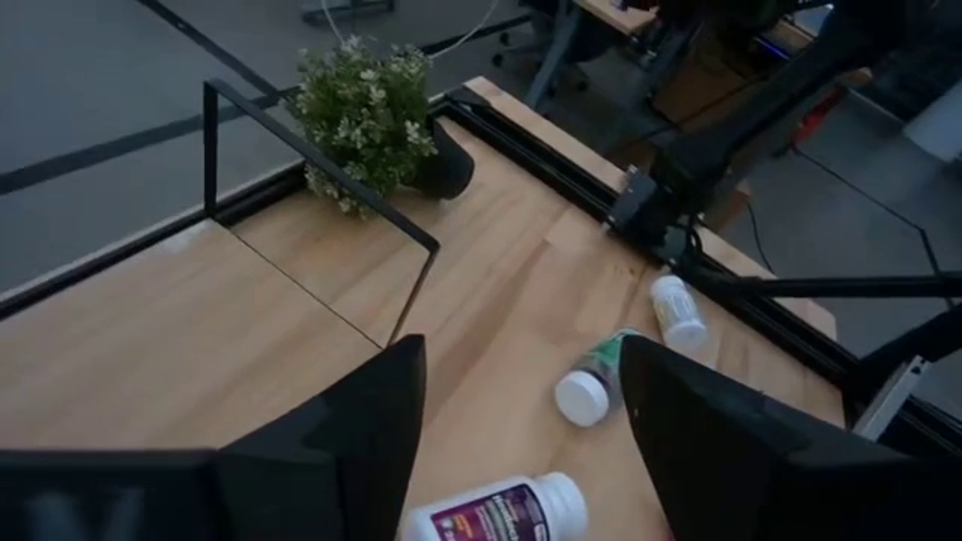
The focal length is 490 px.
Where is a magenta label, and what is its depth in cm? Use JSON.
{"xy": [493, 513], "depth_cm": 33.4}
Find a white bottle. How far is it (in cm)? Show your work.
Position in the image: (680, 313)
Endpoints: (660, 326), (698, 308)
Size in pixels = √((698 - 660)² + (326 - 308)²) = 42 px
Real size ≈ 5.0 cm
Depth = focal length · real size / size in pixels = 490 · 5.0 / 42 = 58.3 cm
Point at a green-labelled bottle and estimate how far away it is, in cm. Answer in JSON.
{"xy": [591, 386], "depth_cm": 45.2}
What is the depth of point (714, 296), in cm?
72.5
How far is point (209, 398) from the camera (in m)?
0.328
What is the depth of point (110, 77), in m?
1.714
